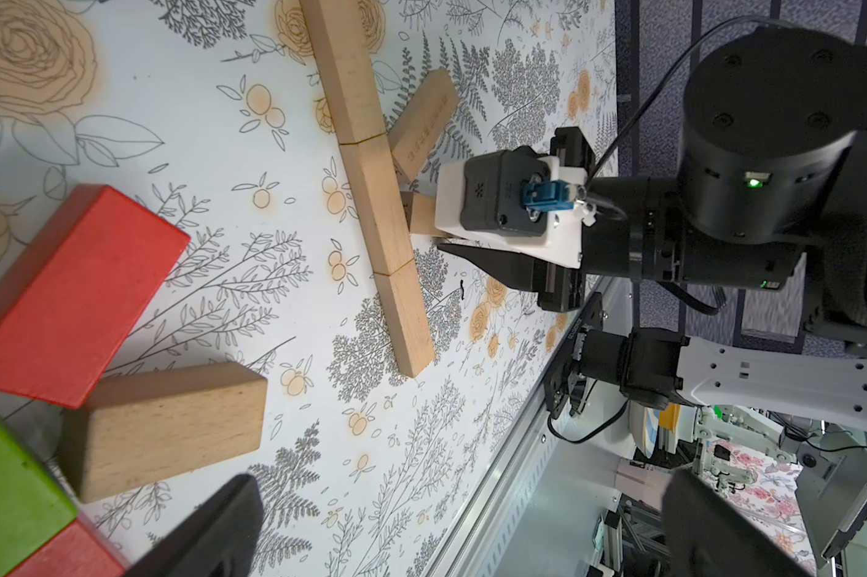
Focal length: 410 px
Starting from the current fingertip position, how should the arm move in the gripper frame to reach the red block at (38, 342) (inches)? A rough figure will do. Don't use digits.

left: five inches, up: one inch and forward: one inch

Is the tan block at (156, 424) at a distance of less than 1.9 inches from the tips of the gripper fingers?

no

